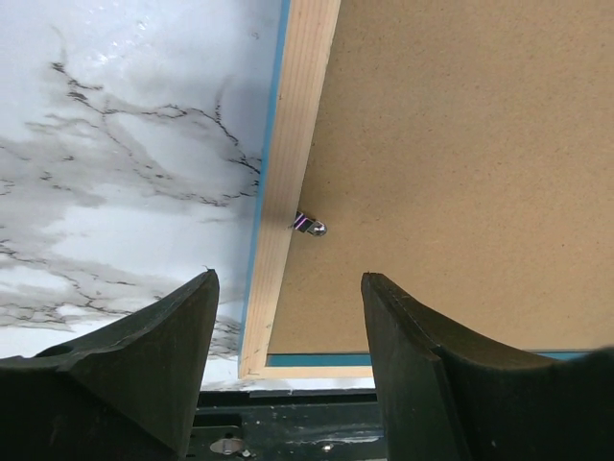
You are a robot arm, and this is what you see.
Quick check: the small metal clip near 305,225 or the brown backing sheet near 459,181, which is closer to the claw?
The small metal clip
